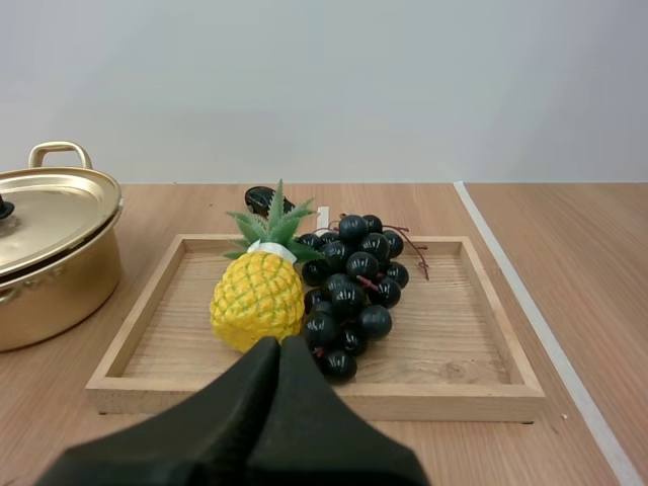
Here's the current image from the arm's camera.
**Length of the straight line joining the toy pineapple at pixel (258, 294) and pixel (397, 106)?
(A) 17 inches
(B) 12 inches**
B

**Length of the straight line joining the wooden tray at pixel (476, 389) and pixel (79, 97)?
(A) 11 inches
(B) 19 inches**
B

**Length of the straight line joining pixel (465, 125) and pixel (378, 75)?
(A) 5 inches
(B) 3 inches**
A

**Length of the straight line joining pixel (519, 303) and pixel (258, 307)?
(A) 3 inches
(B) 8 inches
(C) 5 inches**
B

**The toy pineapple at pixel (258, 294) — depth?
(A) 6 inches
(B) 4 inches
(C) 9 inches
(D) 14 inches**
C

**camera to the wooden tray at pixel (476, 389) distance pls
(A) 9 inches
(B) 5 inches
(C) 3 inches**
A

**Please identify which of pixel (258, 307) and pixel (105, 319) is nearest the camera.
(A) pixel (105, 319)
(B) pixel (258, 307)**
B

